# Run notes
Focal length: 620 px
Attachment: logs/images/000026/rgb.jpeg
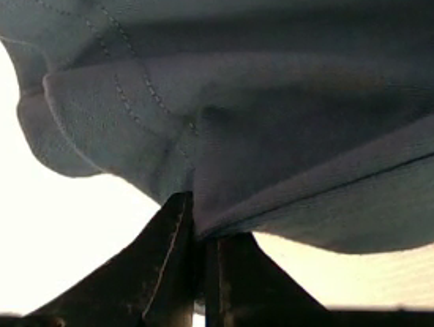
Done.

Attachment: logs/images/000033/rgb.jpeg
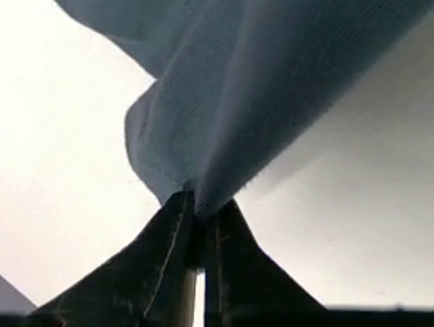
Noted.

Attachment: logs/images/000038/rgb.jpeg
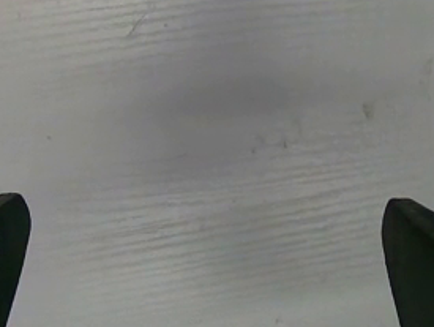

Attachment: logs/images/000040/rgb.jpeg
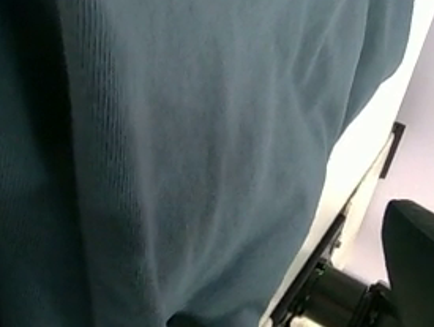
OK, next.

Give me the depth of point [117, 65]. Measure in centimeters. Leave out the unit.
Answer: 10
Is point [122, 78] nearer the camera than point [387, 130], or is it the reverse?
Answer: point [122, 78]
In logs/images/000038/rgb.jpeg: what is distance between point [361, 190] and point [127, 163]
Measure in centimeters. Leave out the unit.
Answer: 10
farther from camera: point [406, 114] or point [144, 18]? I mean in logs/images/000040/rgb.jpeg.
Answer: point [406, 114]
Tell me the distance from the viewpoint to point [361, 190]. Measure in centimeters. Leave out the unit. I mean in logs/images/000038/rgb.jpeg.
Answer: 26
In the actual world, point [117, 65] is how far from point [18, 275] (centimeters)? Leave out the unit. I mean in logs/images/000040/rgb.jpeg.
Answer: 5
